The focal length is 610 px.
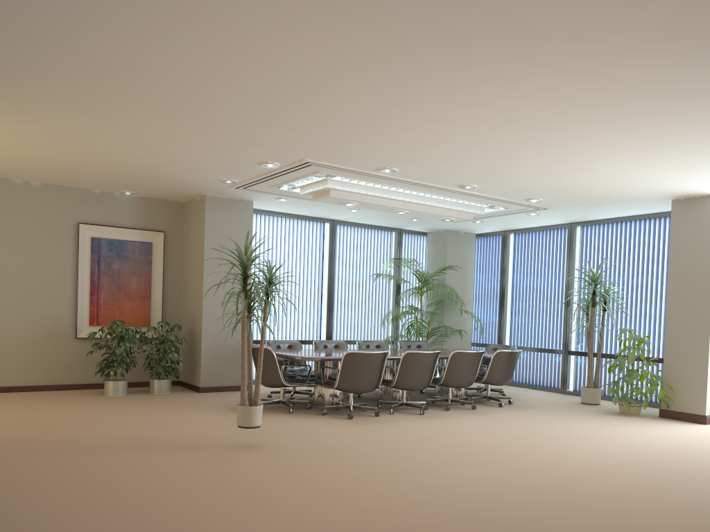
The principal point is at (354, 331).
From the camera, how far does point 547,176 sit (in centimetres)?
739

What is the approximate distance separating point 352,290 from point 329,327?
35.8 inches

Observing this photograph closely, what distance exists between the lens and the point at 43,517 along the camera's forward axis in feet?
12.3

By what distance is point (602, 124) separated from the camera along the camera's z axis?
5.34 metres

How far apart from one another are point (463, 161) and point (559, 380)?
226 inches

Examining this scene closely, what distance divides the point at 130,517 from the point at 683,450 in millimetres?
5473

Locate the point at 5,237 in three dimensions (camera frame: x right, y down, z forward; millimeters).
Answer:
(-4934, -1326, 8642)

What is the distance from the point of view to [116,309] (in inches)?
374

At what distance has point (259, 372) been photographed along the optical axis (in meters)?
5.82

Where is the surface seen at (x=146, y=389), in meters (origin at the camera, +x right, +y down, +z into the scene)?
(-3.26, 0.92, 9.56)

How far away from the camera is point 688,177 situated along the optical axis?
23.5 feet

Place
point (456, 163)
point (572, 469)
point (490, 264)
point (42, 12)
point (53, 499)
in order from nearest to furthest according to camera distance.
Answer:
point (42, 12) → point (53, 499) → point (572, 469) → point (456, 163) → point (490, 264)

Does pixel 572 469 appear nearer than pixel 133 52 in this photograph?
No

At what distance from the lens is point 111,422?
678cm

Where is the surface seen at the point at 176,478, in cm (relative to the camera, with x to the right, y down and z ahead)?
(-137, 113, 469)

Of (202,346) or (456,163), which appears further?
(202,346)

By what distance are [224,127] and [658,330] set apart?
735 cm

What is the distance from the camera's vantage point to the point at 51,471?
187 inches

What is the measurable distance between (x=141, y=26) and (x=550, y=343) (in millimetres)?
9200

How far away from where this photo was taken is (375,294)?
40.1ft

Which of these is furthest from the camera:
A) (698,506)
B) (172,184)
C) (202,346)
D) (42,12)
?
(202,346)

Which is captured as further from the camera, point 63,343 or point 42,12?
point 63,343

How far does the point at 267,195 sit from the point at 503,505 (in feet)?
21.0
